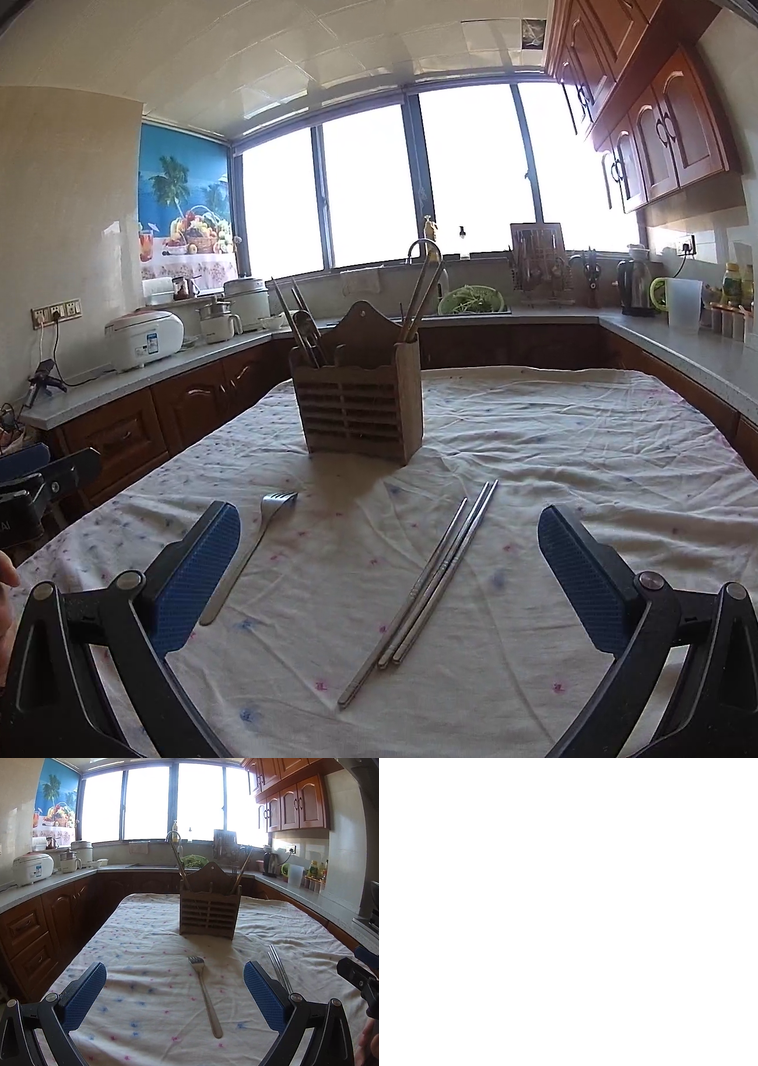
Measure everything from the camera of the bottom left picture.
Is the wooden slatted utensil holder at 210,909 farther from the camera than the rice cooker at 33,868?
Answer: no
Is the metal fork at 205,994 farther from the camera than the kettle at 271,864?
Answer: no
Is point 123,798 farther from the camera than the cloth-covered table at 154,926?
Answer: yes
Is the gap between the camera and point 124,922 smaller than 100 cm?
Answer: yes
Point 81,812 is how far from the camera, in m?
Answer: around 1.691 m
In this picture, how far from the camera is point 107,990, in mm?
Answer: around 228 mm
